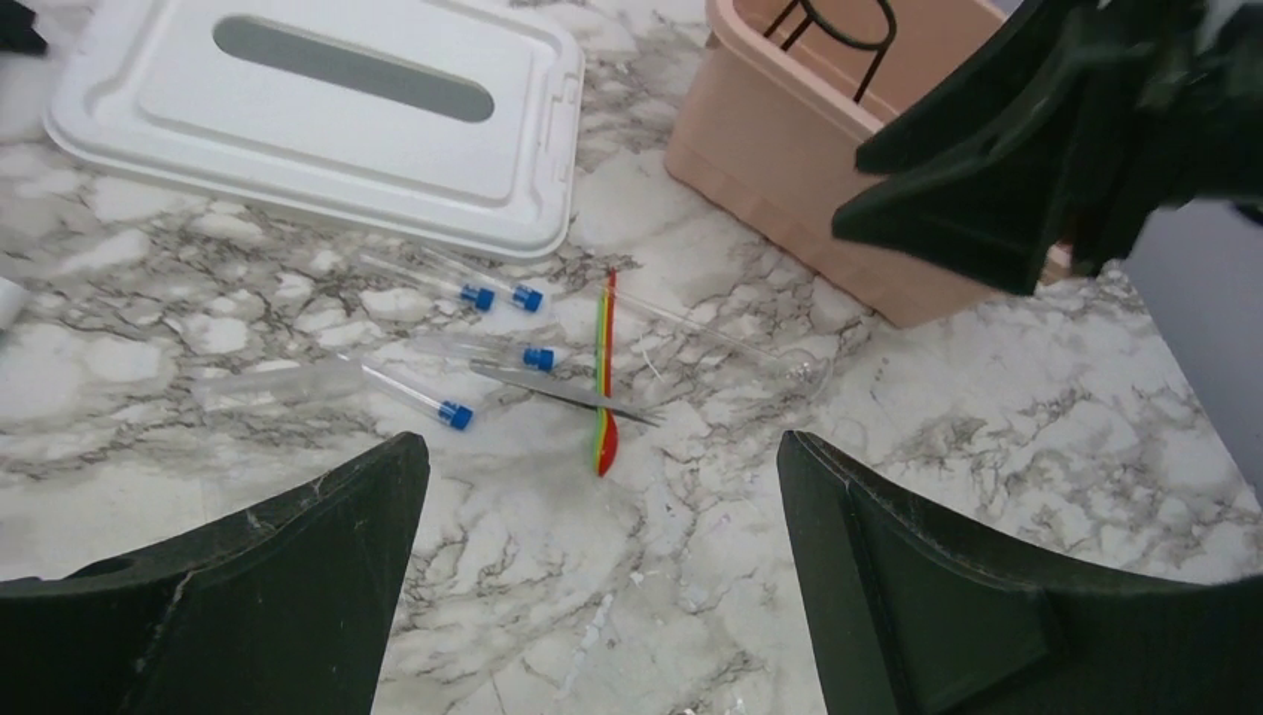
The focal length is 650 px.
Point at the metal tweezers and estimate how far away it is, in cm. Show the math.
Position in the image: (519, 379)
Opposite edges: (471, 363), (657, 420)
Size in the image = √((657 − 471)² + (420 − 363)²) = 195 px
True size ≈ 12.1 cm
Distance = focal length × true size ÷ size in the image = 650 × 12.1 ÷ 195 = 40.3 cm
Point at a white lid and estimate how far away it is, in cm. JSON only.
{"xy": [207, 103], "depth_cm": 37.5}
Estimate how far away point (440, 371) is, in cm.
37.7
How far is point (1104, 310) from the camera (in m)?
0.632
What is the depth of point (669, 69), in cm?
54.3
